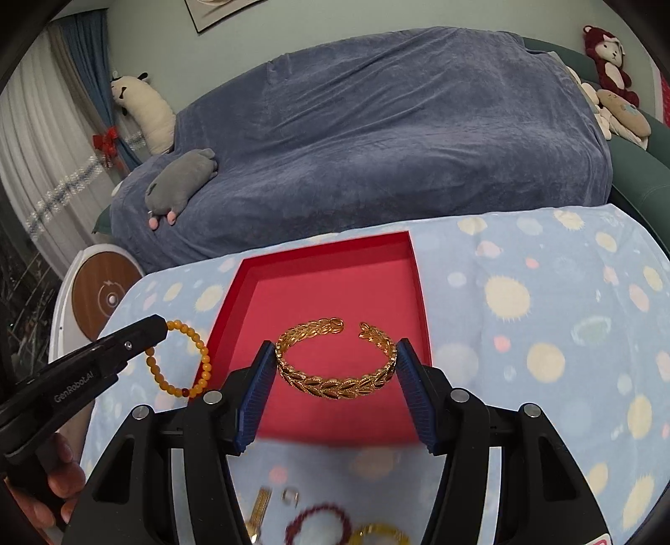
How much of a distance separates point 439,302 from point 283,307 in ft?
0.665

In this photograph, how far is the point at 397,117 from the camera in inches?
34.05

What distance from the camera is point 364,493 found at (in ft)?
0.549

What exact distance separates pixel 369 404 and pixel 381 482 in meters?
0.079

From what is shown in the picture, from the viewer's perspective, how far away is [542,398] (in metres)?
0.170

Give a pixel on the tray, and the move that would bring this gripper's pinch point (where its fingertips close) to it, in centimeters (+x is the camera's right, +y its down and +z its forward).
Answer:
(235, 302), offset (-13.9, -0.9, 20.6)

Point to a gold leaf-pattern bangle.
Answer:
(335, 383)

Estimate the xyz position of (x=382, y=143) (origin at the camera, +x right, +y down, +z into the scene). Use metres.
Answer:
(0.157, -0.475, 0.794)

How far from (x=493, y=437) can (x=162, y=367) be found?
1.426 ft

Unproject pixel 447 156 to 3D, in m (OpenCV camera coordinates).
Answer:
(0.342, -0.386, 0.681)

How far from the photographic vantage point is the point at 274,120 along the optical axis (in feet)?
3.396

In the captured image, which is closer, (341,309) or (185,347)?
(341,309)

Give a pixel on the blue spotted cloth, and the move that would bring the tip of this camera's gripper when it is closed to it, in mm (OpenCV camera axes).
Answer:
(545,336), offset (223, 21, 80)

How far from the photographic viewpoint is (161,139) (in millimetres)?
1227

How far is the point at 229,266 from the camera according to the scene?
46.8cm

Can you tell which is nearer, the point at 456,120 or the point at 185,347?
the point at 185,347

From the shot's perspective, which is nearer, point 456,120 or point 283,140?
point 456,120

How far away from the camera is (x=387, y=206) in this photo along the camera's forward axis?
77.8 cm

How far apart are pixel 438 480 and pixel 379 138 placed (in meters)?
0.962

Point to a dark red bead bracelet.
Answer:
[318,518]

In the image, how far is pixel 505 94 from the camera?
2.333ft
